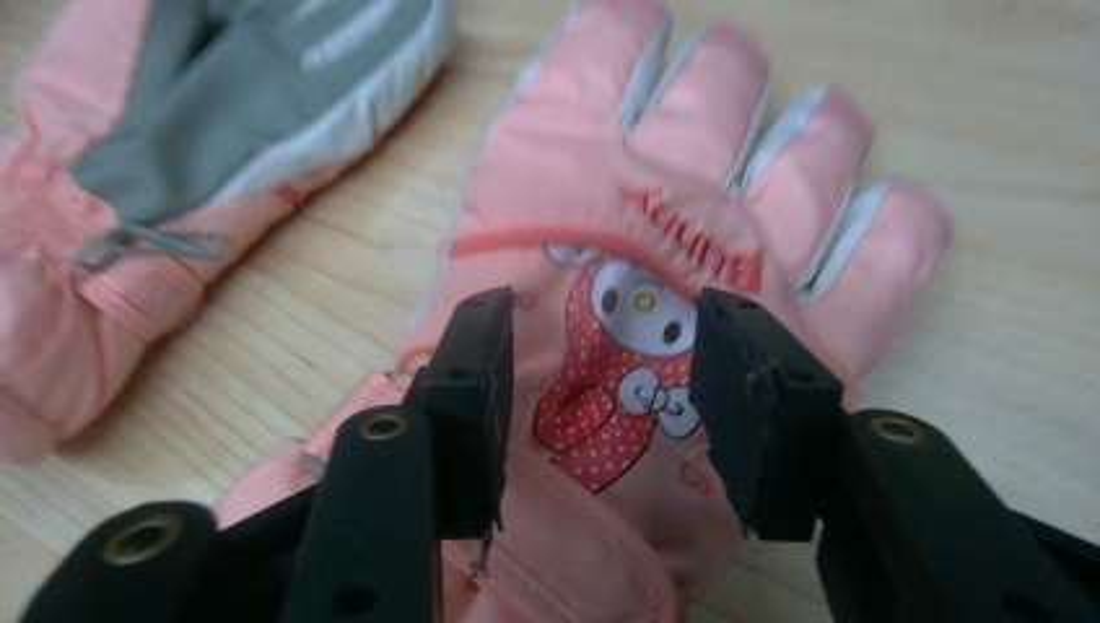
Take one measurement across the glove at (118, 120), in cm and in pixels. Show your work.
Physical size ≈ 8.7 cm
Opposite edges: (45, 45), (244, 250)
Apparent size = sqrt((244 - 45)^2 + (250 - 45)^2) = 286 px
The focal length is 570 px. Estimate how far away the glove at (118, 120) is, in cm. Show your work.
Distance from the camera = focal length * physical size / apparent size = 570 * 8.7 / 286 = 17.3 cm
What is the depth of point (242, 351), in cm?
16.9
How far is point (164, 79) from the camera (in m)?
0.173
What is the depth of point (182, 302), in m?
0.166
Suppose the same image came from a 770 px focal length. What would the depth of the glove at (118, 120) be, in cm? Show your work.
Distance from the camera = focal length * physical size / apparent size = 770 * 8.7 / 286 = 23.4 cm
